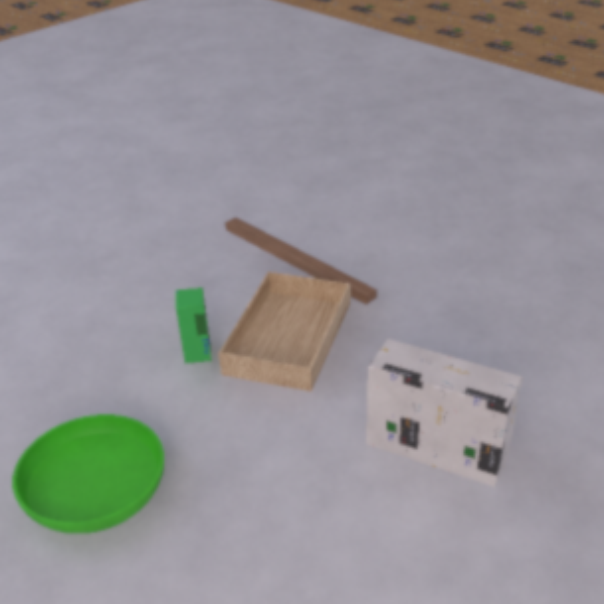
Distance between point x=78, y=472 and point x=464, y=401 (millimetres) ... 300 mm
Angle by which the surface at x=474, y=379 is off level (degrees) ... 0°
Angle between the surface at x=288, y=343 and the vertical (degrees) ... 90°
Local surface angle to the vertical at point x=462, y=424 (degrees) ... 0°
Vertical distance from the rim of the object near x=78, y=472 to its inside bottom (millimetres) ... 15 mm
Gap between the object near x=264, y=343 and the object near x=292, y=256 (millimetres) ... 11 mm
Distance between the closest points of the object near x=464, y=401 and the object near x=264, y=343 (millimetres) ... 68 mm
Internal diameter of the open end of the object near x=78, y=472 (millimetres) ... 106 mm
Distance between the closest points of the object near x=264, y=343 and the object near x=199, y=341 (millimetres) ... 15 mm
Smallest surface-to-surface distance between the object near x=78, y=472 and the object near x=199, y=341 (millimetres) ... 93 mm
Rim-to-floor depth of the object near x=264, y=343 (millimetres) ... 24 mm
